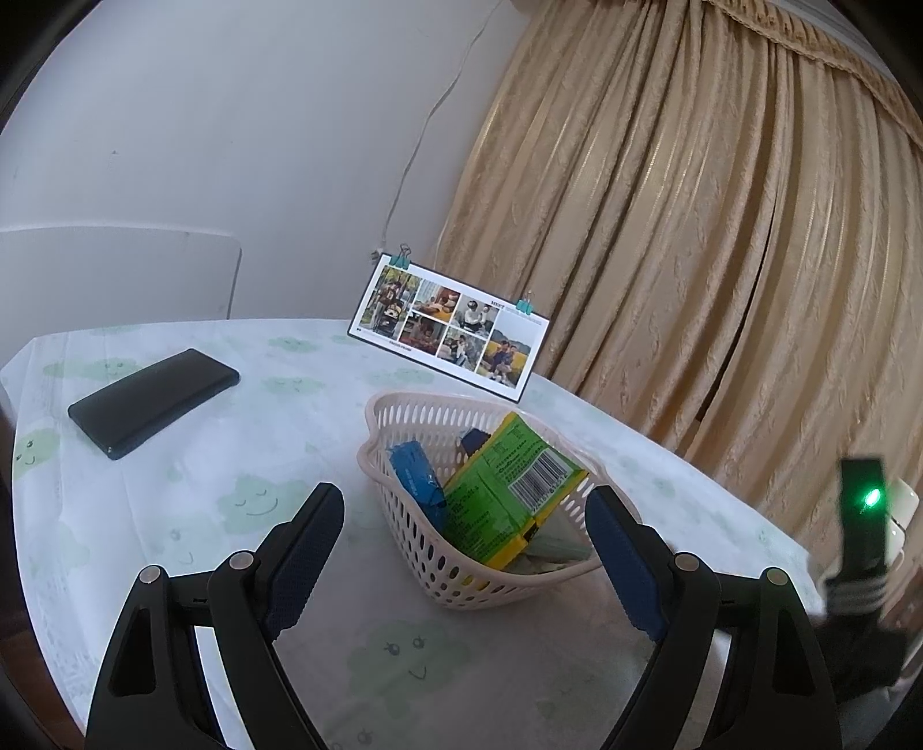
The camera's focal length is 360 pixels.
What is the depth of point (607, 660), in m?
0.166
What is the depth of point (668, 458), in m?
0.518
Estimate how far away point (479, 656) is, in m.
0.153
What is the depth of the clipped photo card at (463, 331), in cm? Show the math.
Physical span: about 28.9 cm
Opposite edges: (364, 292), (534, 360)
Span in pixels = sqrt((534 - 364)^2 + (360 - 292)^2) = 183 px
Distance = focal length * physical span / span in pixels = 360 * 28.9 / 183 = 56.9 cm
